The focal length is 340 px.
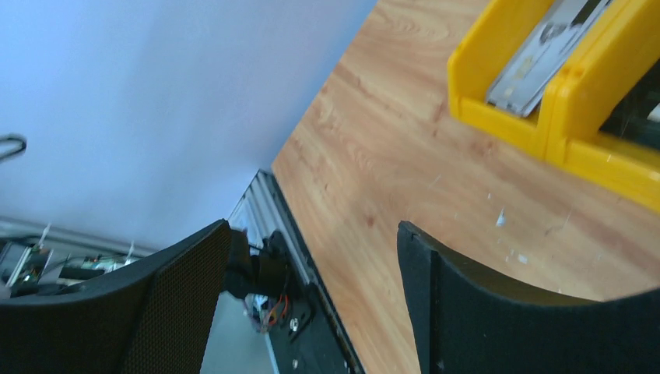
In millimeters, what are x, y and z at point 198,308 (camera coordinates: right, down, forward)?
(-43, 42, 113)

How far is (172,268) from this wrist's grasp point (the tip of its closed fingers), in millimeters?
67

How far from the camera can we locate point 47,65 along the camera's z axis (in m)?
0.540

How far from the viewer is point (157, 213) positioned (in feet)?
2.458

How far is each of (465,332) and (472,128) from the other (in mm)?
345

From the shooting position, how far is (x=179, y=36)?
58.7 centimetres

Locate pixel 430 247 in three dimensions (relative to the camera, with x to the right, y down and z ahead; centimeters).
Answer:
(3.4, 2.0, 10.9)

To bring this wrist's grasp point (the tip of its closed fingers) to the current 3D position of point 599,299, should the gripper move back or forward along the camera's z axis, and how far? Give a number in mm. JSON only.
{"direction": "forward", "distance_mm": 96}

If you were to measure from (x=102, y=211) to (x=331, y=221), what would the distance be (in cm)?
51.3

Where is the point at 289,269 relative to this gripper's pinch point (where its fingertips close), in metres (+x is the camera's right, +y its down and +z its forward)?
(-0.054, 0.117, 0.390)

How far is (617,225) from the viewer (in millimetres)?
252

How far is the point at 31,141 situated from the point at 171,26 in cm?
32.1

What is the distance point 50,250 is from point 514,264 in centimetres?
82.1

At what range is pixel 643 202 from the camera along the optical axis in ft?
0.728

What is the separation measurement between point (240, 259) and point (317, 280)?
120mm

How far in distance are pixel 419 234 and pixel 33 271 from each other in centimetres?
81.5

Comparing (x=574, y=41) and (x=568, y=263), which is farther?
(x=574, y=41)

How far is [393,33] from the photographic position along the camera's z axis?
566 mm

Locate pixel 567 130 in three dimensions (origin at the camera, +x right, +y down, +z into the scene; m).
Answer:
(0.184, -0.042, 0.253)

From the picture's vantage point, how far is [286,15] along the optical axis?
631 mm

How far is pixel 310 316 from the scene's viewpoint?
1.543 ft

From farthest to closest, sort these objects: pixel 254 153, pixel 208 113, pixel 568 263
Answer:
1. pixel 254 153
2. pixel 208 113
3. pixel 568 263

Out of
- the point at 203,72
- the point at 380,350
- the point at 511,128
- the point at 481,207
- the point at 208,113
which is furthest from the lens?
the point at 208,113

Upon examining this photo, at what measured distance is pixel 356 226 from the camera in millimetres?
472

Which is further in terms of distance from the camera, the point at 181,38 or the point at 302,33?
the point at 302,33

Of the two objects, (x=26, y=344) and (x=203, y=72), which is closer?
(x=26, y=344)

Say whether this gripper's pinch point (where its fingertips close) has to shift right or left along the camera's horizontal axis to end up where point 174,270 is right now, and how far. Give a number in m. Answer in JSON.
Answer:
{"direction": "left", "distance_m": 0.037}
